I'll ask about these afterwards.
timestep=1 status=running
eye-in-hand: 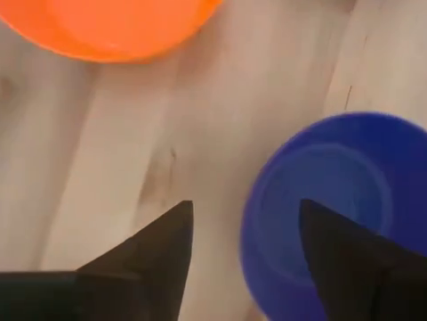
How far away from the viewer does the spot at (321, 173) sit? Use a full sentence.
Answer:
The photo places the spot at (321, 173) at a depth of 16.5 cm.
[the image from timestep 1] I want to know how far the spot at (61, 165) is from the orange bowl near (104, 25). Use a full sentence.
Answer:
The Euclidean distance from the spot at (61, 165) to the orange bowl near (104, 25) measures 8.1 cm.
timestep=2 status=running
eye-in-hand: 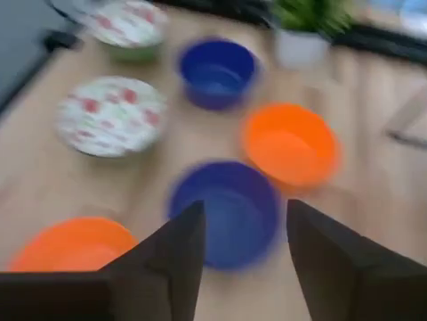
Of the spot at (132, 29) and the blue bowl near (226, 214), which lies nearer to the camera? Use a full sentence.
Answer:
Out of the spot at (132, 29) and the blue bowl near (226, 214), closest to the camera is the blue bowl near (226, 214).
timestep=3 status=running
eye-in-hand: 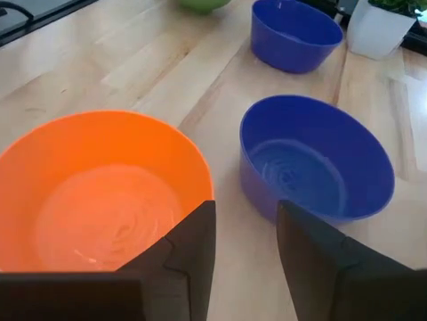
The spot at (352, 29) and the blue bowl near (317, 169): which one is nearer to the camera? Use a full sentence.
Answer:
Of the spot at (352, 29) and the blue bowl near (317, 169), the one in front from the camera's view is the blue bowl near (317, 169).
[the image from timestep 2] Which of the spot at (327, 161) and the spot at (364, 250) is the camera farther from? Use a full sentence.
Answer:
Of the spot at (327, 161) and the spot at (364, 250), the one sitting further away is the spot at (327, 161).
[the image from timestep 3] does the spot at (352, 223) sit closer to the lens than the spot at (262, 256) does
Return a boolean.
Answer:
false
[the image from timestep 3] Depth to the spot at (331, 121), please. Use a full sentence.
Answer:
The spot at (331, 121) lies at roughly 24.7 cm from the camera.
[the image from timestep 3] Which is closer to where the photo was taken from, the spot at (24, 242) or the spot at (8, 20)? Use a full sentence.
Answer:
Out of the spot at (24, 242) and the spot at (8, 20), closest to the camera is the spot at (24, 242).
